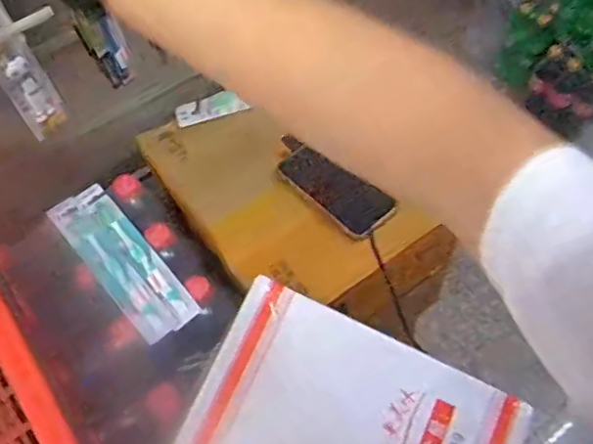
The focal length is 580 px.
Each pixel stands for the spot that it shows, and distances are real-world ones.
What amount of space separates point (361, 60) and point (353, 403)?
33.2cm

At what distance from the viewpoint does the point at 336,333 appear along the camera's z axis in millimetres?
528

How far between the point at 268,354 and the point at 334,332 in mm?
63

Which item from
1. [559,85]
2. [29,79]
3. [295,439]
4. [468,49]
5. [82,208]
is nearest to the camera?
[295,439]

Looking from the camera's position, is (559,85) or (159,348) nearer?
(159,348)

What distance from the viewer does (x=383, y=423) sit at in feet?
1.676

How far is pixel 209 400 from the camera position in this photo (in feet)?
1.666

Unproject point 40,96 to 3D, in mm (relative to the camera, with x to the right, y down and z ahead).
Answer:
(-259, -127, 585)

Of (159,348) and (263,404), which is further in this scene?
(159,348)

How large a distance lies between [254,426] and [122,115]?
0.451 metres

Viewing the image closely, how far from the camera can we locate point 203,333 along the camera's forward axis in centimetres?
62.1

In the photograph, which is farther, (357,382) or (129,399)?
(129,399)

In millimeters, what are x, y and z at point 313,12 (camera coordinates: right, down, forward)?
(8, -104, 286)

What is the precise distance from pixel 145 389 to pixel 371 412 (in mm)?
240

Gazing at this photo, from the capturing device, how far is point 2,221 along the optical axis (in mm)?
666

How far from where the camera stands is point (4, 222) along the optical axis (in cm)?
66.7

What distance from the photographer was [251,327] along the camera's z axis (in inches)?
20.70

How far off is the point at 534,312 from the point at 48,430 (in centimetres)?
45.0

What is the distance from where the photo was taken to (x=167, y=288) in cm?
63.7

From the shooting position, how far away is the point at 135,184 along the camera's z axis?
721 millimetres

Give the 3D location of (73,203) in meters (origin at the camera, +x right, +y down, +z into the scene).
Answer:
(-0.274, -0.022, 0.710)

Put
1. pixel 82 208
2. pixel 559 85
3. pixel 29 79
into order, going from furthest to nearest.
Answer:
pixel 559 85
pixel 82 208
pixel 29 79

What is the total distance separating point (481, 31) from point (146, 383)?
5.064 ft
